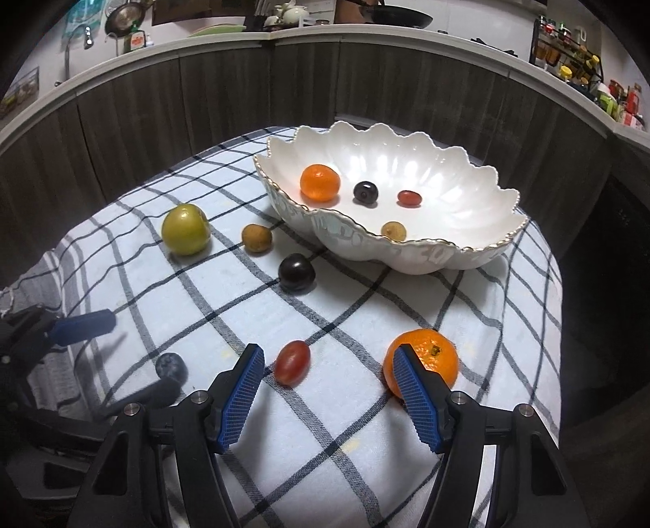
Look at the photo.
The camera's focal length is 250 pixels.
**If a lamp at the camera lit two equally pale objects, which would get less light, the orange at (319,182) or the red grape at (292,364)?**
the orange

**In a camera coordinate system whose z axis points into the scene, would the red grape at (292,364) sit at a lower z than the orange at (319,182)?**
yes

